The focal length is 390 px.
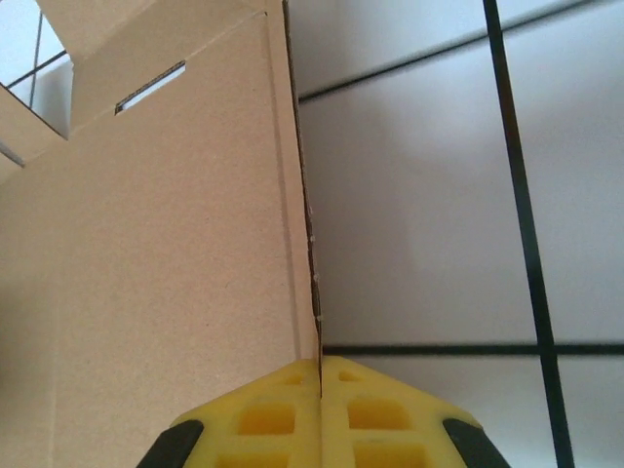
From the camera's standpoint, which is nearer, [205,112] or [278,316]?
[278,316]

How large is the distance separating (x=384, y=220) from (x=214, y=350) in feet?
0.28

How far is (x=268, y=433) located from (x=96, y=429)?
15.2 centimetres

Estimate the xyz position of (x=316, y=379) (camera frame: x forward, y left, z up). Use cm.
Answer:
(7.8, -0.1, -2.9)

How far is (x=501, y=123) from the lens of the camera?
0.396 feet

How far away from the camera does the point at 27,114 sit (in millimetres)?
228

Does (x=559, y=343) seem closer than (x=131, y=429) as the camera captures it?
Yes

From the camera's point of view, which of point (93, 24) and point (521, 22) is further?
point (93, 24)

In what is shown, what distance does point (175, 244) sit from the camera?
174mm

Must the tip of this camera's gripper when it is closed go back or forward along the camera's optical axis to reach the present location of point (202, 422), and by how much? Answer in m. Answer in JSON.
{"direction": "back", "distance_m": 0.029}

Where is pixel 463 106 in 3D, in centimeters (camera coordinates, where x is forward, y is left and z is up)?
(12.7, -5.0, 4.4)

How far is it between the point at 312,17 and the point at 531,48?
0.294 ft

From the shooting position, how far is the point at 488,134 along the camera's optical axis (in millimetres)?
122

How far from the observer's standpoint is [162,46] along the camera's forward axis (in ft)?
0.67

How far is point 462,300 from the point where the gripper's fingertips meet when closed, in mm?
53

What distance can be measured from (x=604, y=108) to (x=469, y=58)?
0.04m

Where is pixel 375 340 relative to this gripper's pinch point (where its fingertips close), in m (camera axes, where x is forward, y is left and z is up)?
(0.035, -0.019, 0.000)

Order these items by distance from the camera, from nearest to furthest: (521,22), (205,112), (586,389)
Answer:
(586,389) < (521,22) < (205,112)

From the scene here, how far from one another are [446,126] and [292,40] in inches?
3.23

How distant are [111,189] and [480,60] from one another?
7.23 inches

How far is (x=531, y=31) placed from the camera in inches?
4.75

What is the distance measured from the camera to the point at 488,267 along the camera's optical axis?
115 mm

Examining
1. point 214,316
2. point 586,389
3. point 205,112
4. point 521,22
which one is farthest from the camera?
point 205,112

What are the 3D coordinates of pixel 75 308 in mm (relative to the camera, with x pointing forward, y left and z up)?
(204, 126, -38)

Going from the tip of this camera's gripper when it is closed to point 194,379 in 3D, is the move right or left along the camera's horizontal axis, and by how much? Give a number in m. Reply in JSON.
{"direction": "left", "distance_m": 0.049}

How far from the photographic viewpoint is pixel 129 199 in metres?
0.20

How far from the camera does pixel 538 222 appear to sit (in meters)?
0.11
